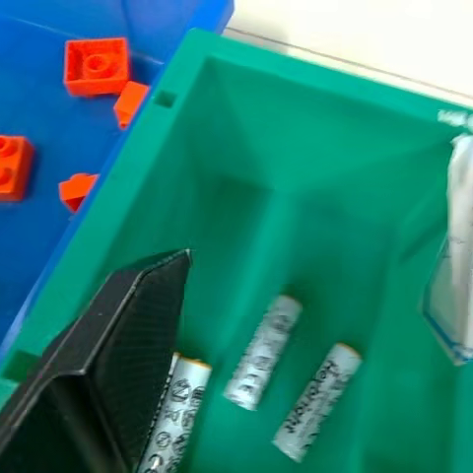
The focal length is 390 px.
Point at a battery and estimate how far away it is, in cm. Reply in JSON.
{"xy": [297, 434], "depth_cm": 16.2}
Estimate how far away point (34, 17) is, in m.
0.225
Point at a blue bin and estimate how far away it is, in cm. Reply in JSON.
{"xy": [13, 98], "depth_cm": 20.6}
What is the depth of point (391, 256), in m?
0.197
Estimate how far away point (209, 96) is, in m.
0.148
